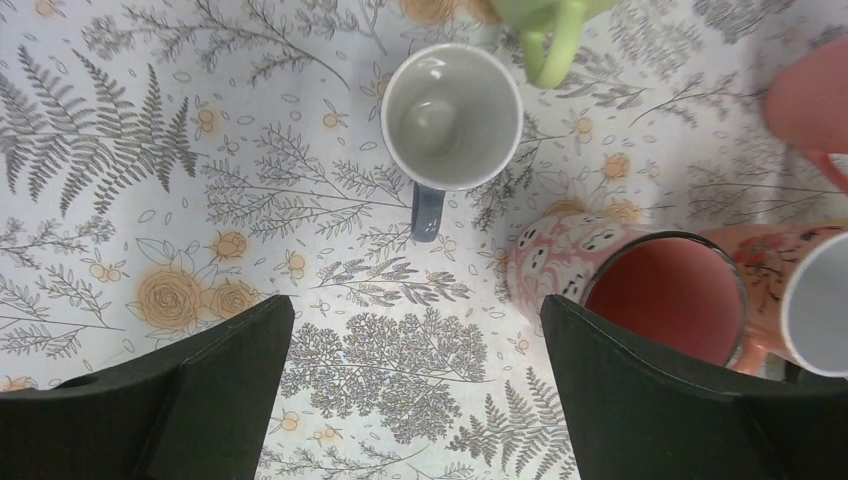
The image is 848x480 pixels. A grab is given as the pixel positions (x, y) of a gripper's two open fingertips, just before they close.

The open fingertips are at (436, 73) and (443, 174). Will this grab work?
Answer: No

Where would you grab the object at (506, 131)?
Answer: [[393, 50], [492, 193]]

